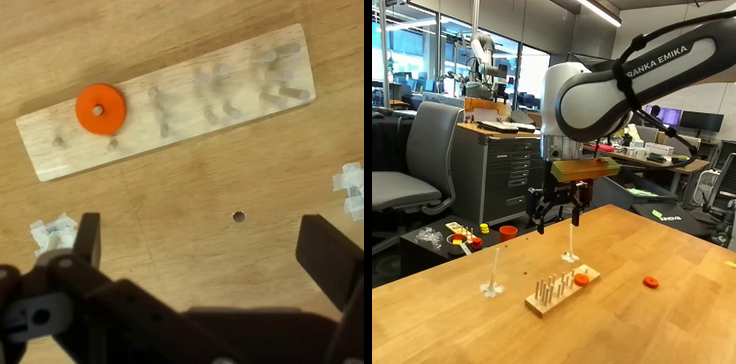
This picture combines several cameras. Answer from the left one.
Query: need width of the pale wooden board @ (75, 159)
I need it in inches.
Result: 2.1 inches, roughly.
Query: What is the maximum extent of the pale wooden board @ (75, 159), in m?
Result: I make the pale wooden board @ (75, 159) about 0.212 meters.
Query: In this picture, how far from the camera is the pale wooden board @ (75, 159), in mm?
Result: Approximately 283 millimeters.
